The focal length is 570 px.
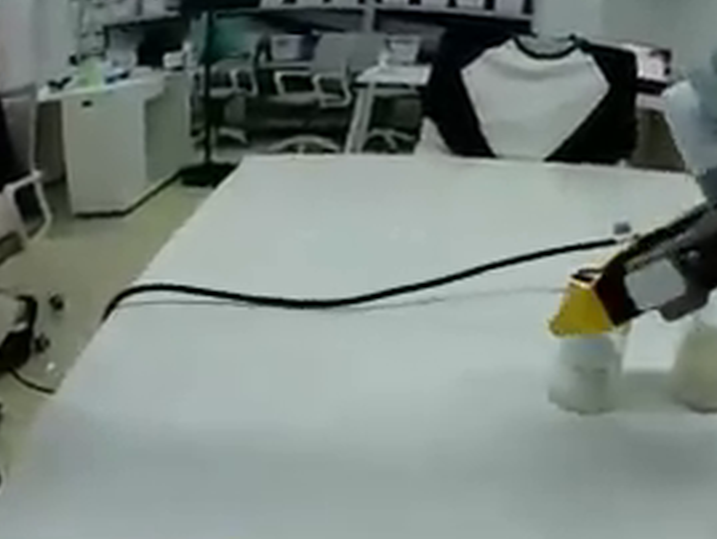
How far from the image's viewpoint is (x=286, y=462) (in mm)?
319

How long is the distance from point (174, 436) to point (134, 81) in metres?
3.438

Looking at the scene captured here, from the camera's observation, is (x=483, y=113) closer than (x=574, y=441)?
No

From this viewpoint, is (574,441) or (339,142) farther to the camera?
(339,142)

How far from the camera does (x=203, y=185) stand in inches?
149.69

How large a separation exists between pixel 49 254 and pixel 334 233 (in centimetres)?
268.7

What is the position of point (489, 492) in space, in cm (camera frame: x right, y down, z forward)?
(6.8, 12.3, 28.7)

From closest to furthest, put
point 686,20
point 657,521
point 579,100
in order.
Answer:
1. point 657,521
2. point 579,100
3. point 686,20

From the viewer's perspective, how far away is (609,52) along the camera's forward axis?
42.49 inches

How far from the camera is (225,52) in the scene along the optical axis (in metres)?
3.414

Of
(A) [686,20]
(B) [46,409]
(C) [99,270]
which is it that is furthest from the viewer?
(A) [686,20]

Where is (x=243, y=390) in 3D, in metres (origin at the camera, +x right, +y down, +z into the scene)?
(-0.083, 0.082, 0.385)

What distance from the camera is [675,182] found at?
966mm

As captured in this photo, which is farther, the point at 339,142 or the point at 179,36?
the point at 179,36

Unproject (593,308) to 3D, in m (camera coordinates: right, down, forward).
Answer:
(0.126, 0.020, 0.283)

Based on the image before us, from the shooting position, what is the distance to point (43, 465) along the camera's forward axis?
0.310 meters

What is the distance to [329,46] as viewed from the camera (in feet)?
14.137

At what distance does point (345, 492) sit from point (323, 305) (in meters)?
0.218

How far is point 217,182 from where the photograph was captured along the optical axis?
3798mm

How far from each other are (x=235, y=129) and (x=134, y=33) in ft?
5.607

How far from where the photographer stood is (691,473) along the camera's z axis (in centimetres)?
27.9

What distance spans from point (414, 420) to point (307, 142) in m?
4.136

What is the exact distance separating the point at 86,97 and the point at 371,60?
87.47 inches
